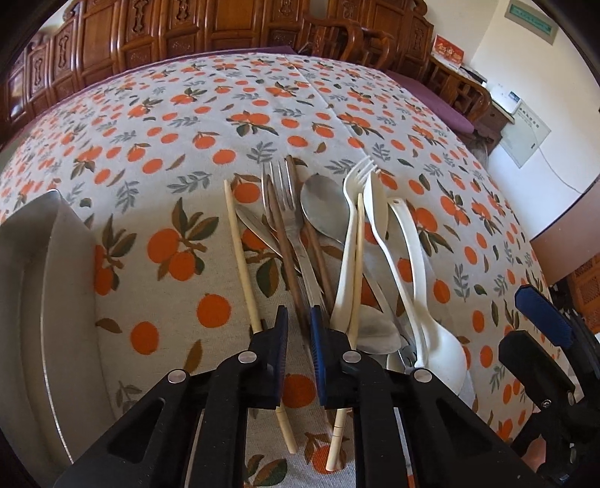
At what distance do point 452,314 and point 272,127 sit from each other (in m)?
0.252

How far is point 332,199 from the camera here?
17.6 centimetres

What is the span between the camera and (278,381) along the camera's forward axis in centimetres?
6.9

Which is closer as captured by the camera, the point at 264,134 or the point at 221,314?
the point at 221,314

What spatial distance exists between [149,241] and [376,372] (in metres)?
0.158

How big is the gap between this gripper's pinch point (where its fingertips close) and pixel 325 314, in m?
0.016

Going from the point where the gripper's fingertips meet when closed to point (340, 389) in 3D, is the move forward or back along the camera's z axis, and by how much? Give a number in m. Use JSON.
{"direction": "back", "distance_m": 0.065}

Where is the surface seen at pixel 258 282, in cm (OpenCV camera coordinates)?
(-2.5, 1.7, 14.2)

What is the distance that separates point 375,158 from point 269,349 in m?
0.223

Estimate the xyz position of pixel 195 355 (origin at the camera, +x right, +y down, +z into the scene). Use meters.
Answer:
(-0.060, 0.057, 0.113)

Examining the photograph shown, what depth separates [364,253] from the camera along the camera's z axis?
0.165 m

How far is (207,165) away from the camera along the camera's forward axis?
180 millimetres

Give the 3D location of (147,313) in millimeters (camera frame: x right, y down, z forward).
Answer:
(-94, 36, 117)

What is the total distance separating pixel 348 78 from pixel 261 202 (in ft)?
1.331

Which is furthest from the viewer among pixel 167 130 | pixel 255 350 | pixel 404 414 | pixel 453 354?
pixel 167 130

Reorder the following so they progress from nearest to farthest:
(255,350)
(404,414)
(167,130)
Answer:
(404,414) < (255,350) < (167,130)

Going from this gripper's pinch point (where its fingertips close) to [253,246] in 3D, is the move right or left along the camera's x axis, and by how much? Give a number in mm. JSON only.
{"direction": "left", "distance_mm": 31}

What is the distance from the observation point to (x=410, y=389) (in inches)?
2.36

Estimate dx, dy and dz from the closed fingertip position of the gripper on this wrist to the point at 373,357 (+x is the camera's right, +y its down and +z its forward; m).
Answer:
(0.047, 0.029, 0.000)

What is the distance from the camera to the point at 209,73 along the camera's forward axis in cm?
29.2

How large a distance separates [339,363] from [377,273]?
9.7 centimetres

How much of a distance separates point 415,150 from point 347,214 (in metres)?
0.186

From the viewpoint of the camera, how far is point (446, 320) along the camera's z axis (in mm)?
152

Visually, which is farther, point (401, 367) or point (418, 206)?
point (418, 206)

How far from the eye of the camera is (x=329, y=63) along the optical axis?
1.349 ft

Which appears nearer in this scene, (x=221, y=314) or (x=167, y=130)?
(x=221, y=314)

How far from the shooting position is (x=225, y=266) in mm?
142
